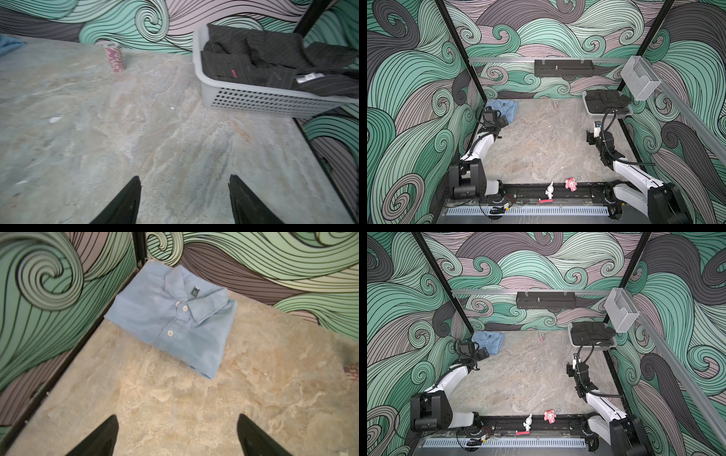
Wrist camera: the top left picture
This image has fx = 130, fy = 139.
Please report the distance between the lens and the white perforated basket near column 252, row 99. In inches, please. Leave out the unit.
10.2
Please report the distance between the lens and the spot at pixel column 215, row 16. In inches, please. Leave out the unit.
15.9
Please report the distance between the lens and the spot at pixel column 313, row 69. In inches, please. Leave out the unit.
8.7
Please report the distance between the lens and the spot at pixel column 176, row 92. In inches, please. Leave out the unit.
13.7
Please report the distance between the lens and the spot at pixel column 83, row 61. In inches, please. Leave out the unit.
15.5
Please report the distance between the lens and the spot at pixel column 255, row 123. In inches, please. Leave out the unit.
12.1
